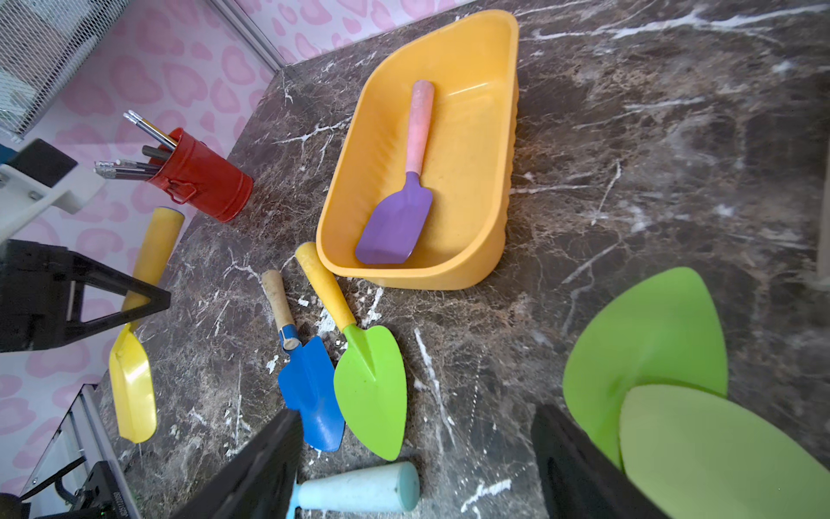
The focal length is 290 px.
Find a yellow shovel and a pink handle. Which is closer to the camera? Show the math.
Yellow shovel: at (134, 397), depth ≈ 24.2 cm
Pink handle: at (422, 91), depth ≈ 31.1 cm
Depths: 24.2 < 31.1
Answer: yellow shovel
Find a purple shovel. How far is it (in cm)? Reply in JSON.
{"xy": [399, 217], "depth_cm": 28.8}
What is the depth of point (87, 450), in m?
0.443
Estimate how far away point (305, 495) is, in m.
0.228
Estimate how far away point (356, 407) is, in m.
0.243
